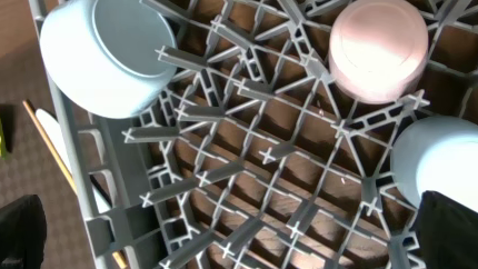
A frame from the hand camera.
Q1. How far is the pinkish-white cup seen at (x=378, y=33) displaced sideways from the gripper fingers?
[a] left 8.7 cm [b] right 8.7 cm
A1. [b]

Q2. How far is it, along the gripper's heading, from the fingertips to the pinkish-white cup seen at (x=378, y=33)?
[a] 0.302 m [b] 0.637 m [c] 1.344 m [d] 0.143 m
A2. [d]

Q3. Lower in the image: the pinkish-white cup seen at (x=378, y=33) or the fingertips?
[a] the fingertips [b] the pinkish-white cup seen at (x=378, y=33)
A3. [a]

